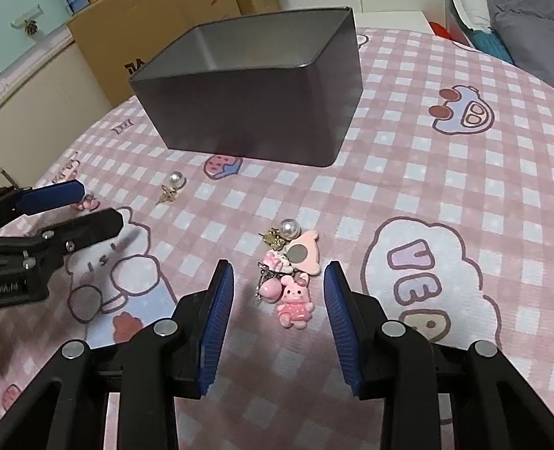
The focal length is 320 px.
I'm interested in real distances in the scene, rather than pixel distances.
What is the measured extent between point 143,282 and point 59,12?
45.36 inches

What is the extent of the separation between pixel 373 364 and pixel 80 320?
16.7 cm

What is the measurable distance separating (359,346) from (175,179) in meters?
0.173

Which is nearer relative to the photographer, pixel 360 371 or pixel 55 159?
pixel 360 371

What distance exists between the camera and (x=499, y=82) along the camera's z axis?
0.630ft

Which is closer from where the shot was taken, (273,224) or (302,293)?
(302,293)

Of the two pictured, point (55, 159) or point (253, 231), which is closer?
point (253, 231)

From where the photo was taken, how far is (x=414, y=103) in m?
0.198

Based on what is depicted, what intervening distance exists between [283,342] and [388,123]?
15.0 cm

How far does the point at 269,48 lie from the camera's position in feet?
0.505

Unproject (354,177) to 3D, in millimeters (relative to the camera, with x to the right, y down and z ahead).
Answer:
(43, -26, 173)

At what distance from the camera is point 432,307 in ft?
0.396

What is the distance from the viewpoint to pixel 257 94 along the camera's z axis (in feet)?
0.512

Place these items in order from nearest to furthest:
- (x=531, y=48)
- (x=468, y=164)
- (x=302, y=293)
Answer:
(x=302, y=293), (x=468, y=164), (x=531, y=48)

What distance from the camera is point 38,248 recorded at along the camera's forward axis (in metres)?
0.121

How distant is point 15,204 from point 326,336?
0.715 ft

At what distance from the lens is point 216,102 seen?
174 mm

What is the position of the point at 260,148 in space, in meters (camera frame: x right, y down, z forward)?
(-0.011, -0.048, 0.193)

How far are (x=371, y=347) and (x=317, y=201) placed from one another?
0.342 ft

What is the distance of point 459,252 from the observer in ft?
0.428

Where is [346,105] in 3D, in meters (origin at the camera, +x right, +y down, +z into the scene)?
(0.044, -0.075, 0.188)

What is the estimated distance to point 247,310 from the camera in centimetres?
14.3

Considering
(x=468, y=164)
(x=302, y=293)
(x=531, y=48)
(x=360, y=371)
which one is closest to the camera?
(x=360, y=371)
